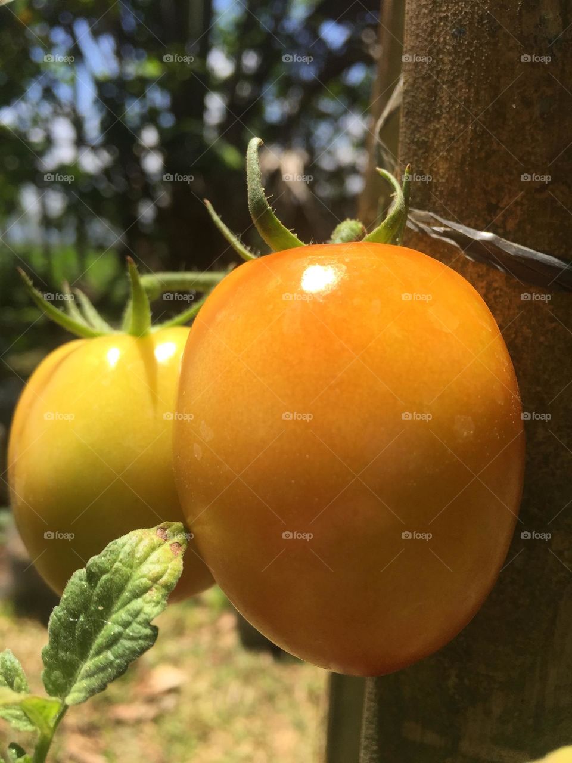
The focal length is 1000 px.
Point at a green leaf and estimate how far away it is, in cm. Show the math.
Location: (111, 612)
Edges: (54, 696), (171, 523)
Size in pixels = √((171 - 54)² + (696 - 523)²) = 209 px
Real size ≈ 3.1 cm
Distance from the camera = focal length · real size / size in pixels = 1000 · 3.1 / 209 = 14.8 cm
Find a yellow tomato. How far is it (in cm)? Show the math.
Location: (351, 450)
Edges: (327, 245), (376, 673)
Size in pixels = √((376 - 327)² + (673 - 245)²) = 431 px
Real size ≈ 6.2 cm
Distance from the camera = focal length · real size / size in pixels = 1000 · 6.2 / 431 = 14.4 cm
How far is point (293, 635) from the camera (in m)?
0.151
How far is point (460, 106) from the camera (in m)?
0.163
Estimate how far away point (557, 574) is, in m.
0.160
